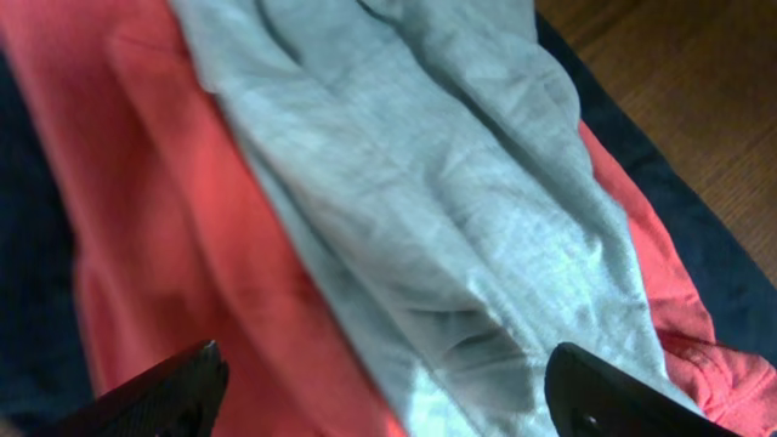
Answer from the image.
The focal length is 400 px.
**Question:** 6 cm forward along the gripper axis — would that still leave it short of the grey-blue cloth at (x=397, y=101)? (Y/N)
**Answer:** Y

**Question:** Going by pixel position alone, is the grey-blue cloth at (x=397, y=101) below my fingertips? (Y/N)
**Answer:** N

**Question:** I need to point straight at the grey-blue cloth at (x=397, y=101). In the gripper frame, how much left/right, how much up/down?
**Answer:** right 0.4 cm, up 4.8 cm

